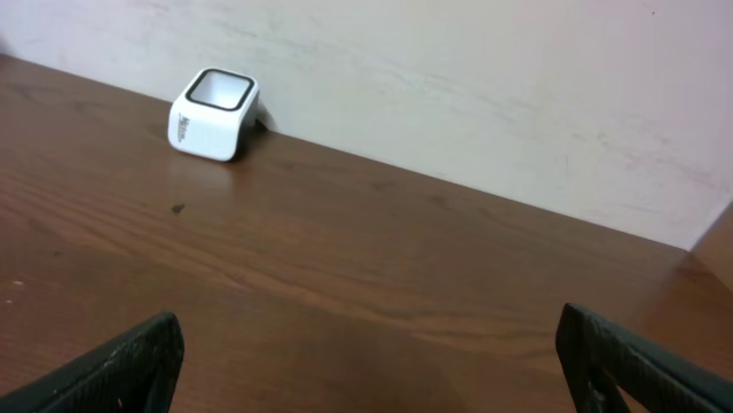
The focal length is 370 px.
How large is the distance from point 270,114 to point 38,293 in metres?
0.409

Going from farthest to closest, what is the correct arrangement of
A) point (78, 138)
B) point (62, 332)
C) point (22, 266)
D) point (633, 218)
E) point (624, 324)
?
point (633, 218) > point (78, 138) > point (624, 324) > point (22, 266) > point (62, 332)

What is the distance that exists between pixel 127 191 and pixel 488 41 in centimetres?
49.8

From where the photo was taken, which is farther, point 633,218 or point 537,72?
point 633,218

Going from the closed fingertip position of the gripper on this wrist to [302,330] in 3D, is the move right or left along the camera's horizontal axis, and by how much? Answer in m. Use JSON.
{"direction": "left", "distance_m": 0.048}

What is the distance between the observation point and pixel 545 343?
354mm

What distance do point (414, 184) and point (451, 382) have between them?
34.0 cm

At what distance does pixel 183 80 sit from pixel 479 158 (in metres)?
0.493

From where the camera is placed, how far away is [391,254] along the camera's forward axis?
0.413m

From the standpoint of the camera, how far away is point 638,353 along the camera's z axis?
69mm

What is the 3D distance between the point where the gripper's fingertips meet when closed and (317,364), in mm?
199

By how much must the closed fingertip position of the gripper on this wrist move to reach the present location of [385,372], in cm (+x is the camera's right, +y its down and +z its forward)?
(1.7, 9.2, 18.6)

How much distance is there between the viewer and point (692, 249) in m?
0.645

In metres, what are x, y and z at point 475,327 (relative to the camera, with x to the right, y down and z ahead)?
(0.106, 0.115, 0.348)

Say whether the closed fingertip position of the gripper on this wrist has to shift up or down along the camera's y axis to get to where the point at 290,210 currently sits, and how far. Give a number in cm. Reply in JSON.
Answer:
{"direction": "up", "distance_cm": 2.8}

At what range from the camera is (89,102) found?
53.4 centimetres

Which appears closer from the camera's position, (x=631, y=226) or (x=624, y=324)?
(x=624, y=324)

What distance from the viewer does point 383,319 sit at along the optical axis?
1.070 feet

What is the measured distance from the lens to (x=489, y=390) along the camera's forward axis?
29.1cm

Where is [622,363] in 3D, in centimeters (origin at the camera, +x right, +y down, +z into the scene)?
(5.1, 3.1, 7.2)

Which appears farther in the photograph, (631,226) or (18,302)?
(631,226)

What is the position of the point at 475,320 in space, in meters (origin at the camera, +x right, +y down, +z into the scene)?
(0.108, 0.111, 0.355)

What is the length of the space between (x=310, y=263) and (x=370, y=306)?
0.074 metres

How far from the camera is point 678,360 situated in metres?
0.065

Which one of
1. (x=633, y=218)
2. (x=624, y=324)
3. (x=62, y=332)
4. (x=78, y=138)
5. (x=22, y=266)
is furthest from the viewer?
(x=633, y=218)

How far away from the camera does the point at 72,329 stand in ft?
0.810

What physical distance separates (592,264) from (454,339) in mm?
304
